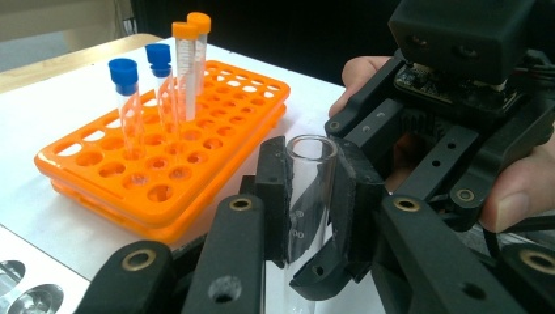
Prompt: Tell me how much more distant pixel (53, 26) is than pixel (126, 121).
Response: 1178 mm.

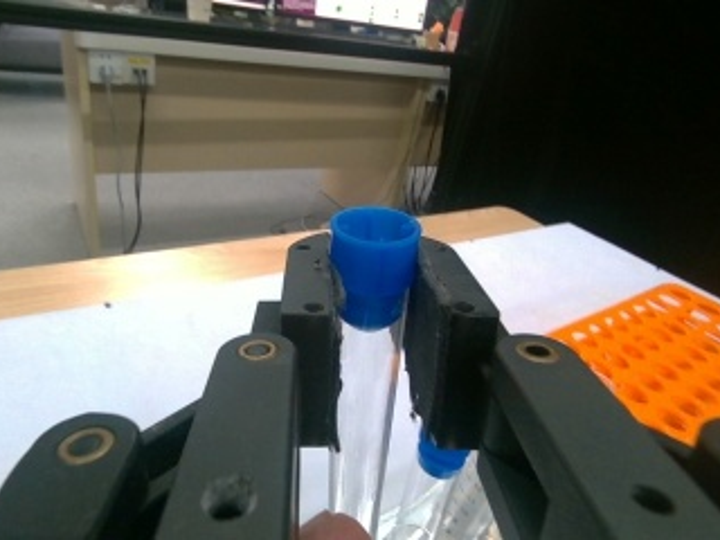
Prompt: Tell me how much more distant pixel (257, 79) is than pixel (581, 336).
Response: 1170 mm.

